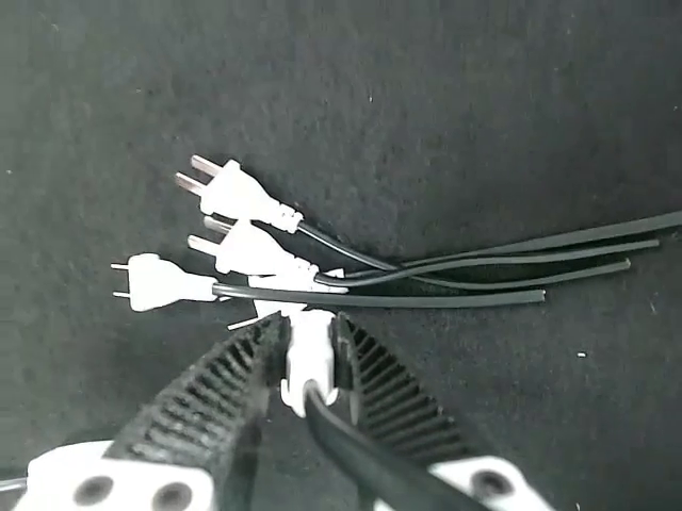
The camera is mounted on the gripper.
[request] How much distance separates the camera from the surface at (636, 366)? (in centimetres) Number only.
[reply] 18.1
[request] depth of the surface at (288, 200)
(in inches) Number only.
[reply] 7.9
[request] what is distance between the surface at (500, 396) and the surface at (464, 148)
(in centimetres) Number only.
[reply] 9.9
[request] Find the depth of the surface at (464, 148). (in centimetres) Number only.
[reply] 18.6
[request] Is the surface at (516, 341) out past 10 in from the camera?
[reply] No.
